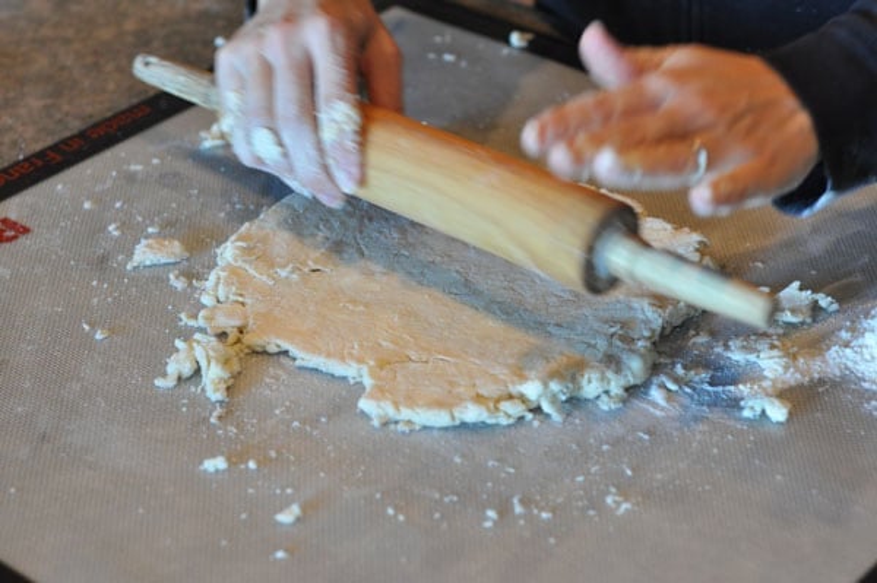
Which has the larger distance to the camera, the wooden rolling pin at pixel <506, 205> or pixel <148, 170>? pixel <148, 170>
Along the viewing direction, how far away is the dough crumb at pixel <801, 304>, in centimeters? That's 105.0 centimeters.
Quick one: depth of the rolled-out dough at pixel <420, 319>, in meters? Roughly 1.035 meters.
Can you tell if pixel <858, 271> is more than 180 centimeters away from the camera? No.
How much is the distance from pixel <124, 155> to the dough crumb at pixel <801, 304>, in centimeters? The distance is about 46.7 centimeters.
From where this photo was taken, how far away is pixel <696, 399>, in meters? 1.000 meters from the camera.
